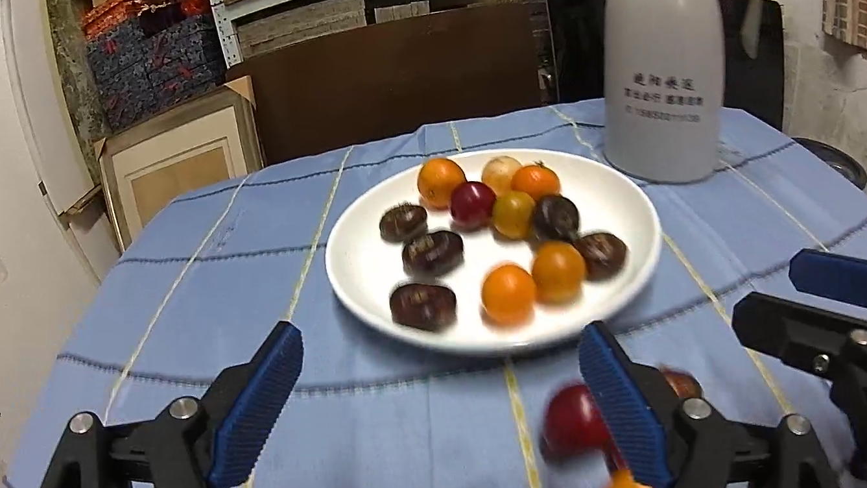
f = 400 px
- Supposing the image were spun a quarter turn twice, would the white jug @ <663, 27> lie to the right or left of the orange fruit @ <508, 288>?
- left
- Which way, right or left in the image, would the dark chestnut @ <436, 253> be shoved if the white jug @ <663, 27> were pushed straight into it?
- left
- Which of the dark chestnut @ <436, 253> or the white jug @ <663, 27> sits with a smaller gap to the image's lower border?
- the dark chestnut
